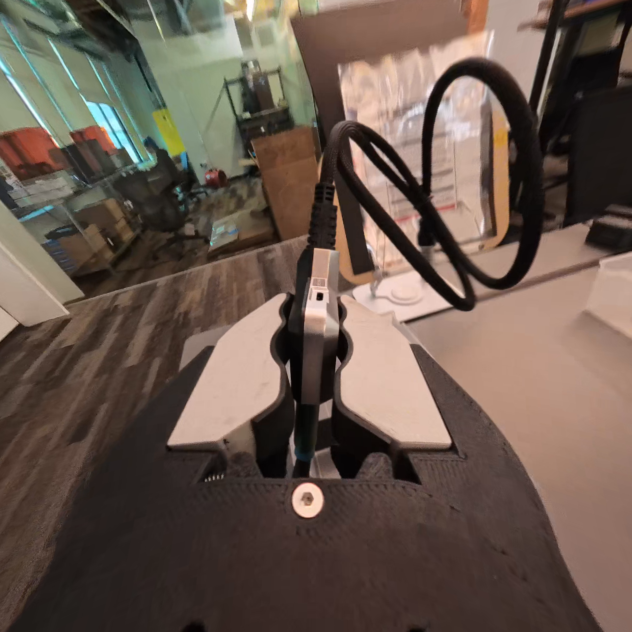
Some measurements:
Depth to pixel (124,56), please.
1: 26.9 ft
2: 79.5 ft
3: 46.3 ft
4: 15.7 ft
4
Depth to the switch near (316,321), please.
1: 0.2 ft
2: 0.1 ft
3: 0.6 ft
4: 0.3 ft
4
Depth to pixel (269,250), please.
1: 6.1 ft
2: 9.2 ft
2
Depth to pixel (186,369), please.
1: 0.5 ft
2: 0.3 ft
2
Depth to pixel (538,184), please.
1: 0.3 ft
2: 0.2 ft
1
